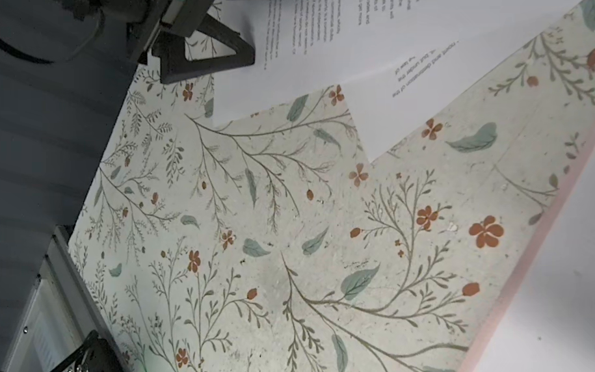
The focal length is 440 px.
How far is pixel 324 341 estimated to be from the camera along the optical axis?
27.4 cm

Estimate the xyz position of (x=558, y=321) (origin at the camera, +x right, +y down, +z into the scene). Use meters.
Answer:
(0.121, 0.059, 0.187)

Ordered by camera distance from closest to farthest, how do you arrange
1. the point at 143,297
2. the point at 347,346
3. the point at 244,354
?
the point at 347,346 → the point at 244,354 → the point at 143,297

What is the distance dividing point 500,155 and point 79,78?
0.514 m

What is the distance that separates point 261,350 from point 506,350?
0.569ft

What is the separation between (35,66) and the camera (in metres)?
0.541

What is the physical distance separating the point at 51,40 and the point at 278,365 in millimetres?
447

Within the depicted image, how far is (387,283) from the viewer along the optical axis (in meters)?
0.253

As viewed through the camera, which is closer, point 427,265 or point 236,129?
point 427,265

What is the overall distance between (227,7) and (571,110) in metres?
0.329

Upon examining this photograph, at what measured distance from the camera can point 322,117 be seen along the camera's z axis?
1.061 feet

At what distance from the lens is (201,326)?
0.362 m

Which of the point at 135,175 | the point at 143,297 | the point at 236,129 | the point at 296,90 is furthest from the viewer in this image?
the point at 135,175

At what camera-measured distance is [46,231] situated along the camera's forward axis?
614 millimetres

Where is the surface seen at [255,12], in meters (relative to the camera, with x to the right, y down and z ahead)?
(-0.035, -0.140, 0.410)

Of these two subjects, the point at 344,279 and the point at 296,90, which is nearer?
the point at 344,279

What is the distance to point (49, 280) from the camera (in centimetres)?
59.0

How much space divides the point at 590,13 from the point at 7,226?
25.23 inches

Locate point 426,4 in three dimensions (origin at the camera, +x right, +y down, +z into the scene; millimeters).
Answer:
(83, -106, 284)

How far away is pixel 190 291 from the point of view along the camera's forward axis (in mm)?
383

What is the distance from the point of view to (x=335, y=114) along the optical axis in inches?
12.41

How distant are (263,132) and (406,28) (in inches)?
5.31

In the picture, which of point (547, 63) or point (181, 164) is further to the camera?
point (181, 164)
